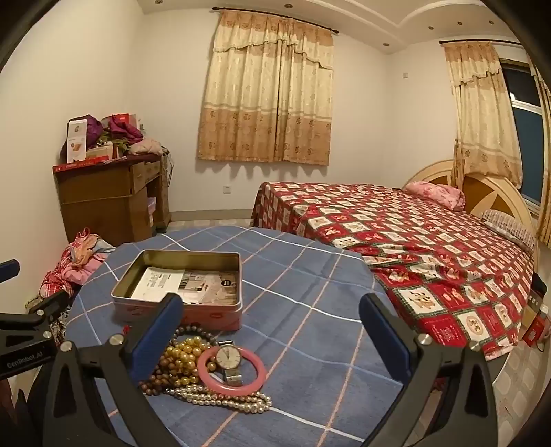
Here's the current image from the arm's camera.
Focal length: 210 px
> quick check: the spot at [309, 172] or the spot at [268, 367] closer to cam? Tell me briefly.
Going with the spot at [268, 367].
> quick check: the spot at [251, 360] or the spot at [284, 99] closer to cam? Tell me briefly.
Going with the spot at [251, 360].
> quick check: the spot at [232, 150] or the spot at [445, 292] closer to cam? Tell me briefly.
Going with the spot at [445, 292].
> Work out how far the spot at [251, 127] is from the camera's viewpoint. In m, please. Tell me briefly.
2.03 m or so.
